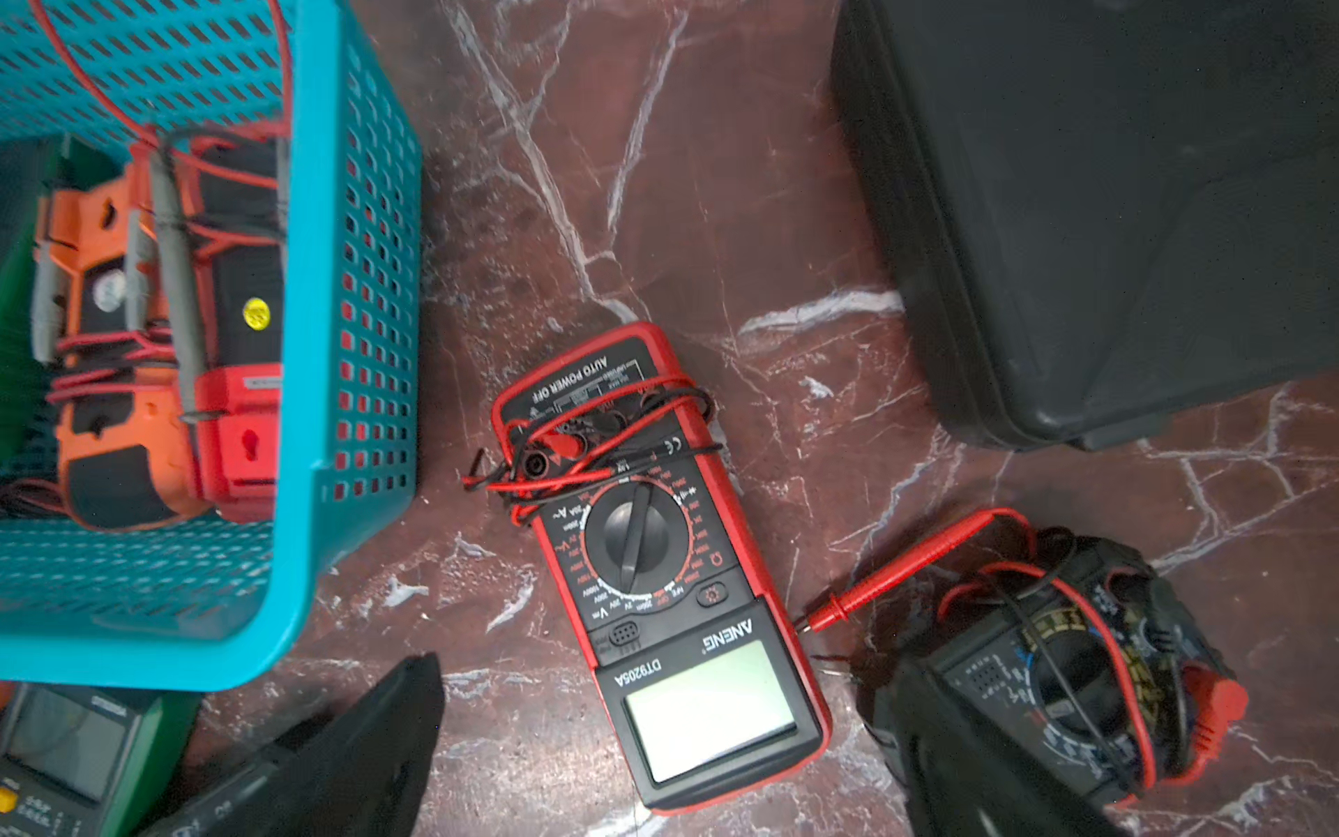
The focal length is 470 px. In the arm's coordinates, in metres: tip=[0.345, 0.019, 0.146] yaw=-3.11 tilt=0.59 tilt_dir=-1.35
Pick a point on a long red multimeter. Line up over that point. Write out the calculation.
Long red multimeter: pixel (611, 475)
Spot straight below the gripper: (691, 574)
Gap right in the image ~ -0.032 m
Gap up in the image ~ 0.038 m
Image right, in the arm's axes = (cos(yaw), sin(yaw)) = (cos(-3.11), sin(-3.11)) = (-1.000, -0.032)
Image up, in the arm's axes = (-sin(yaw), cos(yaw)) = (0.032, -1.000)
Move = gap right * image right + gap up * image up = -0.032 * (-1.000, -0.032) + 0.038 * (0.032, -1.000) = (0.033, -0.037) m
Target = tip + move = (0.345, 0.019) + (0.033, -0.037) = (0.378, -0.018) m
Length of the move = sqrt(0.033**2 + (-0.037)**2) = 0.050 m
Lined up before moving (within 0.02 m)? 0.050 >= 0.02, so no
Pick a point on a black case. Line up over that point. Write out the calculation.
Black case: pixel (1099, 155)
Spot straight below the gripper: (691, 574)
Gap right in the image ~ 0.136 m
Gap up in the image ~ 0.137 m
Image right, in the arm's axes = (cos(yaw), sin(yaw)) = (cos(-3.11), sin(-3.11)) = (-1.000, -0.032)
Image up, in the arm's axes = (-sin(yaw), cos(yaw)) = (0.032, -1.000)
Move = gap right * image right + gap up * image up = 0.136 * (-1.000, -0.032) + 0.137 * (0.032, -1.000) = (-0.132, -0.141) m
Target = tip + move = (0.345, 0.019) + (-0.132, -0.141) = (0.213, -0.122) m
Length of the move = sqrt((-0.132)**2 + (-0.141)**2) = 0.193 m
Lined up before moving (within 0.02 m)? 0.193 >= 0.02, so no
